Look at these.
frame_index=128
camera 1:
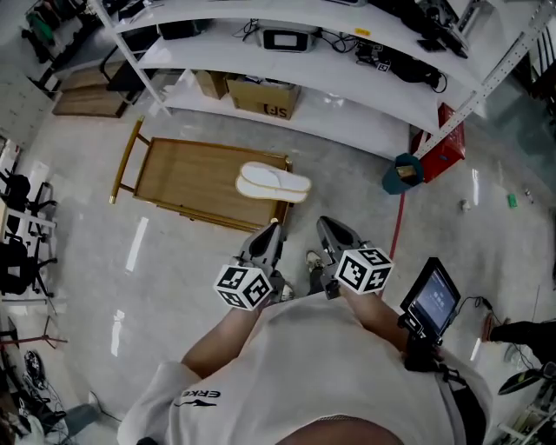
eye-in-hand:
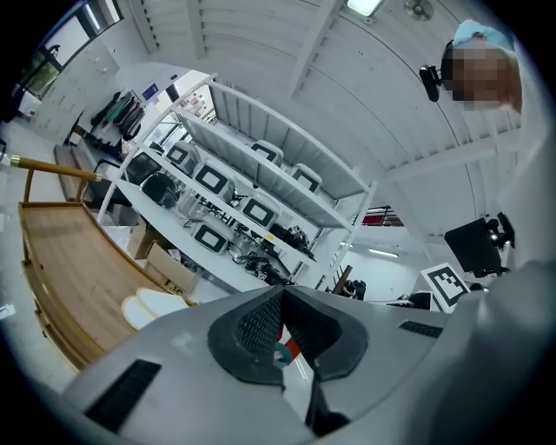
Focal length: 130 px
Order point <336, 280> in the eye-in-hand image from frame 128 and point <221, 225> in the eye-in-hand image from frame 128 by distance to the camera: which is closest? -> Point <221, 225> in the eye-in-hand image from frame 128
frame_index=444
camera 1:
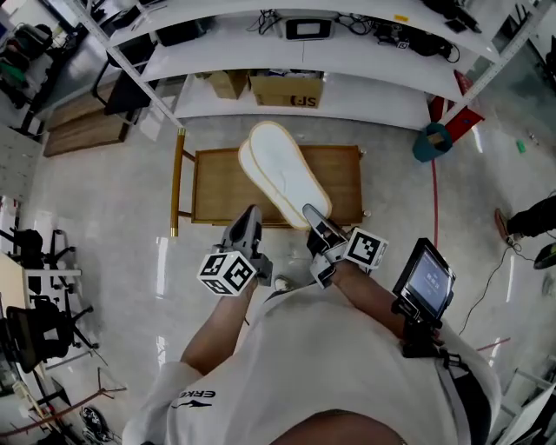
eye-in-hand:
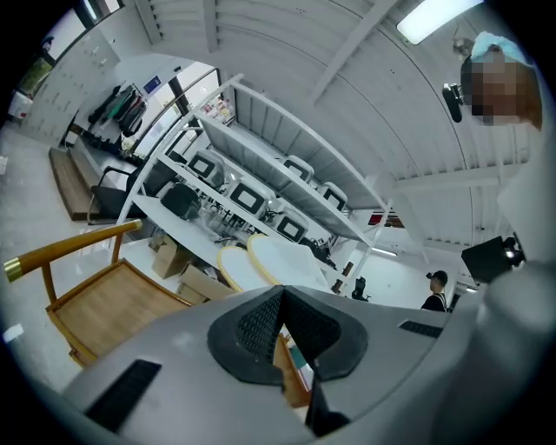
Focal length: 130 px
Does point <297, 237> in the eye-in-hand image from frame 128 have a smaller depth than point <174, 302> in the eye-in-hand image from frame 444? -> Nope
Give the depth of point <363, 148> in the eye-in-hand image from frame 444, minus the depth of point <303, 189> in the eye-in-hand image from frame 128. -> 76.5 centimeters
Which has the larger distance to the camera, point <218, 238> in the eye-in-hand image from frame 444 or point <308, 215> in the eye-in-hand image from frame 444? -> Point <308, 215> in the eye-in-hand image from frame 444
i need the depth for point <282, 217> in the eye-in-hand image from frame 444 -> 110.6 centimeters
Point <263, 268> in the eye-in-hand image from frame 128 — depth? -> 114.4 centimeters
